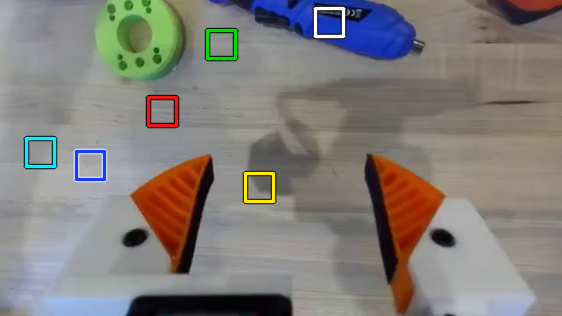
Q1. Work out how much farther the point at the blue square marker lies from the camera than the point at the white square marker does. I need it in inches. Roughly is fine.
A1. The depth of the point at the blue square marker exceeds that of the point at the white square marker by 3 inches.

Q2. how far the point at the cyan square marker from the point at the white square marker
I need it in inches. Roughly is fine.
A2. As the crow flies, the point at the cyan square marker to the point at the white square marker is 14 inches.

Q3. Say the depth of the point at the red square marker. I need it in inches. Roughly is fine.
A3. Seen from the camera, the point at the red square marker lies at a depth of 14 inches.

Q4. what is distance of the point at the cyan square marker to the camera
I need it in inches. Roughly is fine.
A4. Along the camera's viewing axis, the point at the cyan square marker is 15 inches out.

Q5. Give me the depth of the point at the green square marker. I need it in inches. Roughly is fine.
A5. From the lens, the point at the green square marker is about 13 inches away.

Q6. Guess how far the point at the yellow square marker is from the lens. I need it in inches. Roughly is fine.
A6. In this image, the depth of the point at the yellow square marker is roughly 14 inches.

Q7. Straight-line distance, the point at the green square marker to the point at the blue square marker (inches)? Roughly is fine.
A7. Straight-line distance, the point at the green square marker to the point at the blue square marker: 8 inches.

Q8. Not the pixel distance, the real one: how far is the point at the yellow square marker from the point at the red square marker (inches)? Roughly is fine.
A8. Going straight from the point at the yellow square marker to the point at the red square marker covers 5 inches.

